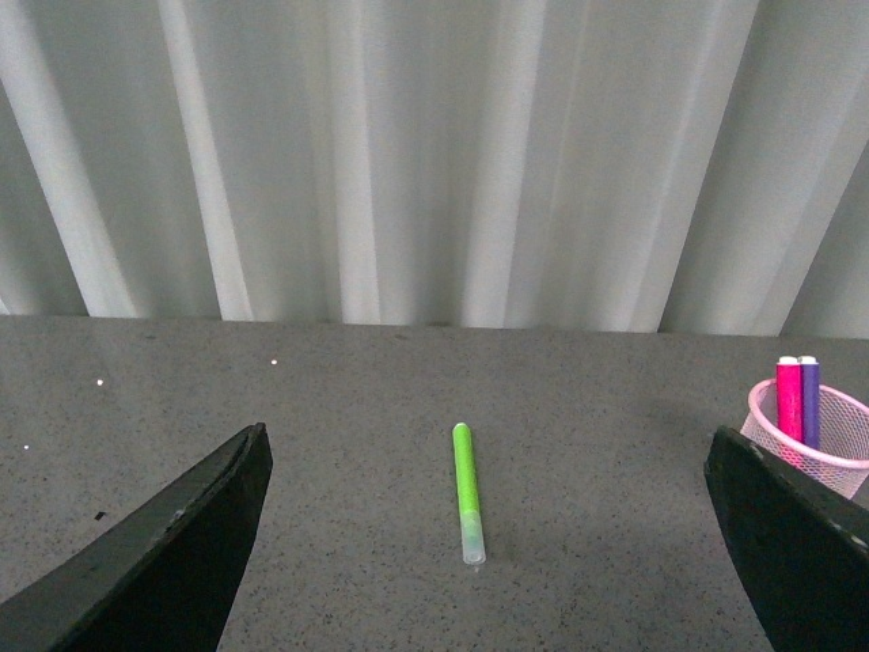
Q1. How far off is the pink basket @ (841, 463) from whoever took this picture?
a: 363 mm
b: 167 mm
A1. a

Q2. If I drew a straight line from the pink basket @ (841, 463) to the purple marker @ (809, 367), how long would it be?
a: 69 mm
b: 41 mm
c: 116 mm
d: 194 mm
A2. a

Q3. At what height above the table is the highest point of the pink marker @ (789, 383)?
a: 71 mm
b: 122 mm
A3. b

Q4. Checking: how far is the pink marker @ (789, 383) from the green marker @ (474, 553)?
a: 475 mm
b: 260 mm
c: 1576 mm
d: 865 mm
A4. b

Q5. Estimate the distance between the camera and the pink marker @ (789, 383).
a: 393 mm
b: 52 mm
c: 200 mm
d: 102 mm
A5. a

